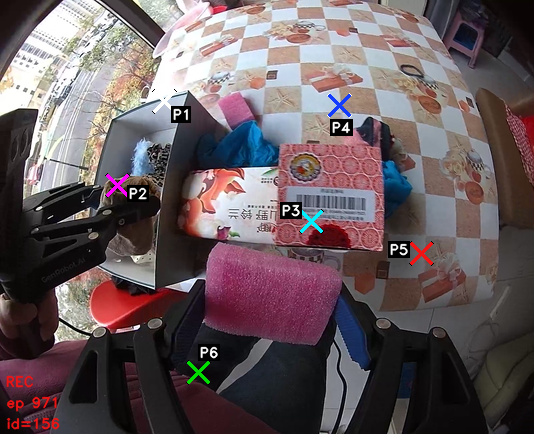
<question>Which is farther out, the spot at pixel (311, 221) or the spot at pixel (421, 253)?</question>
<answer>The spot at pixel (421, 253)</answer>
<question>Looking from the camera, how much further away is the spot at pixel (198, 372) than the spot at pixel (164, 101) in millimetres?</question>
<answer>44 mm</answer>
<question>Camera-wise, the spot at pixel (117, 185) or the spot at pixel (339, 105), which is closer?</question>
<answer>The spot at pixel (117, 185)</answer>
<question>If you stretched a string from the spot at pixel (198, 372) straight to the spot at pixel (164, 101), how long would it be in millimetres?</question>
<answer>475 mm</answer>
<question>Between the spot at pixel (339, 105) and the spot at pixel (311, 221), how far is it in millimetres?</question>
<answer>254 mm</answer>
